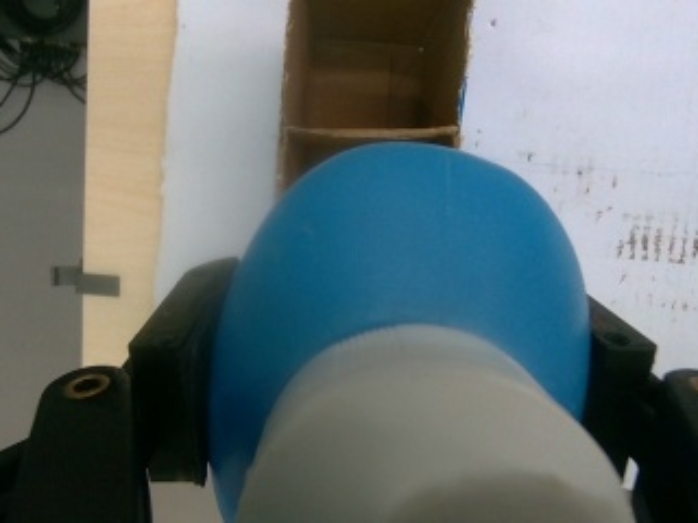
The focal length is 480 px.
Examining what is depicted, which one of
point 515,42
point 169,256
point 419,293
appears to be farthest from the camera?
point 169,256

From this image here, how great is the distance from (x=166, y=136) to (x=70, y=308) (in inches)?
36.19

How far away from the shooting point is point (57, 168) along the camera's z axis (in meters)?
1.100

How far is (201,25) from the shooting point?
0.417 meters

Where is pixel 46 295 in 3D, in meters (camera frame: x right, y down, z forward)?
(-0.761, 0.085, 1.143)

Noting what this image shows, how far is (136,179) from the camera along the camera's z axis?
1.468ft

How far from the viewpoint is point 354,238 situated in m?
0.072

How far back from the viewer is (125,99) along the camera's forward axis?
17.16 inches

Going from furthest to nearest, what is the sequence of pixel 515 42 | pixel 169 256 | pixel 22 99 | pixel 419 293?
pixel 22 99, pixel 169 256, pixel 515 42, pixel 419 293

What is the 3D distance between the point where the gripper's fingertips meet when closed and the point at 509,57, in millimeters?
378

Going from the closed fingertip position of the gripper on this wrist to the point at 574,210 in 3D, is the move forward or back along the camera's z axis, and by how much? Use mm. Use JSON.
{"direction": "forward", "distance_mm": 322}

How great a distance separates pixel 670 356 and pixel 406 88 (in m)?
0.347

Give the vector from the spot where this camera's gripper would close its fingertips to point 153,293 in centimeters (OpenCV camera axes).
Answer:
(-19.8, 2.4, 34.8)

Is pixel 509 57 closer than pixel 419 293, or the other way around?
pixel 419 293

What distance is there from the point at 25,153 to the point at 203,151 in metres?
0.941

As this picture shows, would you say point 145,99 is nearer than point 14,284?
Yes

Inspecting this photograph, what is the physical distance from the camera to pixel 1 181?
1106 millimetres

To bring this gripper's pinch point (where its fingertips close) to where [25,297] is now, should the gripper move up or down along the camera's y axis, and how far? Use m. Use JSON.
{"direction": "down", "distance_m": 0.084}

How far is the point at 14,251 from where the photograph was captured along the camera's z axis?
112.9 centimetres

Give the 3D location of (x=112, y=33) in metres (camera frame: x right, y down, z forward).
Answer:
(-0.221, -0.213, 0.427)

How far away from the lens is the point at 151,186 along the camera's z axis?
448 mm

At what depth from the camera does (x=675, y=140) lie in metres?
0.427

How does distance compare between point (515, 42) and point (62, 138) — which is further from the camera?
point (62, 138)

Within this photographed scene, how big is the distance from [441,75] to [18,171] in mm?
1170

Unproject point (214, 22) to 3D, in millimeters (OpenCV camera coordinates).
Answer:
(-121, -214, 416)

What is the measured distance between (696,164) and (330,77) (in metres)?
0.330

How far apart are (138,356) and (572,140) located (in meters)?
0.440
